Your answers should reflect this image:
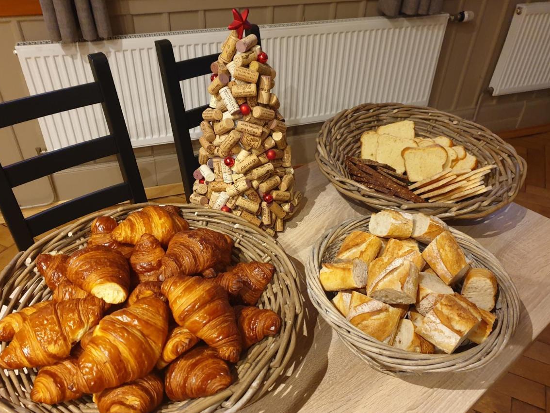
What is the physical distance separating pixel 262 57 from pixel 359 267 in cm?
57

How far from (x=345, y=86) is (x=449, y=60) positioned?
821 mm

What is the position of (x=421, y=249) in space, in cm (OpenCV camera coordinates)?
(36, 11, 104)

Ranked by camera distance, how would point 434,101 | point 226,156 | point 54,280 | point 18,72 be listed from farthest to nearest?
point 434,101 > point 18,72 > point 226,156 > point 54,280

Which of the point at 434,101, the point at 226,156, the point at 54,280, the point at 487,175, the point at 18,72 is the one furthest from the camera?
the point at 434,101

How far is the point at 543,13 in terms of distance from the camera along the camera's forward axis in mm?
2715

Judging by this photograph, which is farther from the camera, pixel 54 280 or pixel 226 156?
pixel 226 156

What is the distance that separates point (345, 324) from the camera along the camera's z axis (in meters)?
0.77

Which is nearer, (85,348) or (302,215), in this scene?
(85,348)

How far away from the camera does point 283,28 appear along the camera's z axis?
2.17m

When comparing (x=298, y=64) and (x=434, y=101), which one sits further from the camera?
(x=434, y=101)

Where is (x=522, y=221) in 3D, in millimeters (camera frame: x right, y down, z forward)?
(735, 43, 1249)

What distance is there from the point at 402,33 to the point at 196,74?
1612 millimetres

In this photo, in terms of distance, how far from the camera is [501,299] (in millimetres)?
859

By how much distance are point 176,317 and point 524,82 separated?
10.5 feet

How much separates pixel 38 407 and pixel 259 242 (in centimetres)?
53

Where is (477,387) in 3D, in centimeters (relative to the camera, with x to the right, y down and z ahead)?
(38, 34, 80)

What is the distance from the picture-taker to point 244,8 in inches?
84.5

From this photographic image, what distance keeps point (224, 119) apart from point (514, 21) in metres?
2.55

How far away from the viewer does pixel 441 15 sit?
2.46 m

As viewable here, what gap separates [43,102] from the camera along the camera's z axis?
3.56 ft

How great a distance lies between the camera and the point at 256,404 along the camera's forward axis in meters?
0.77

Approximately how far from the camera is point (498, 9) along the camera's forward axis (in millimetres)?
2681
